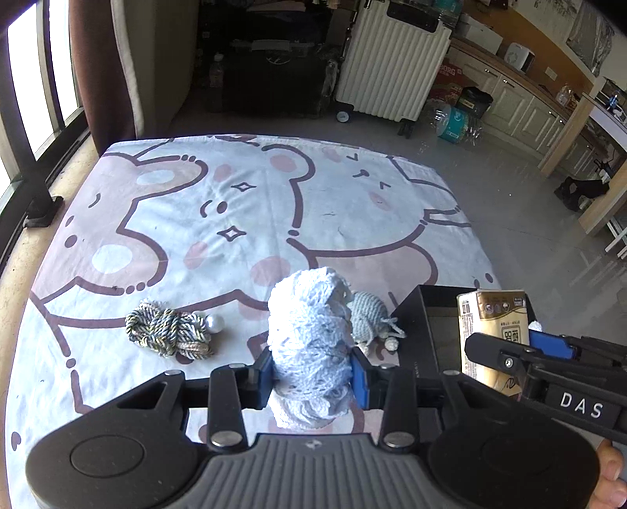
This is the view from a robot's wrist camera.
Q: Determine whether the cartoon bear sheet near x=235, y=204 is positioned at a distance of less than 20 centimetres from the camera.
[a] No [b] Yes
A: a
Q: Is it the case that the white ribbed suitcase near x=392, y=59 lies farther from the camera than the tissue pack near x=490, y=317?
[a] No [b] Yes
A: b
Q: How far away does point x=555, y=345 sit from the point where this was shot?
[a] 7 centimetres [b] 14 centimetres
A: b
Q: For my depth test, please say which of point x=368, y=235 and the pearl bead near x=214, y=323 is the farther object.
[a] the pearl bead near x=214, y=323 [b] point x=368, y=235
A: b
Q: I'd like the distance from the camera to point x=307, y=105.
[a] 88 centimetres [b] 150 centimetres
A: a
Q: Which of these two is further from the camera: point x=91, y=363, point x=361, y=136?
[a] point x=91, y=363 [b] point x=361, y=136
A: b
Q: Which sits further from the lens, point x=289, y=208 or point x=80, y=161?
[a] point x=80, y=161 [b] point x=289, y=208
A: a
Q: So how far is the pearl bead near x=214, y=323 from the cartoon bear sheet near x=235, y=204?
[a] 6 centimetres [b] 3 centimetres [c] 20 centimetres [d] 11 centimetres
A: c
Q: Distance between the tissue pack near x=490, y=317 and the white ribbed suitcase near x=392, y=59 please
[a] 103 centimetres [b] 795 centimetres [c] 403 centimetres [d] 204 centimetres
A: a
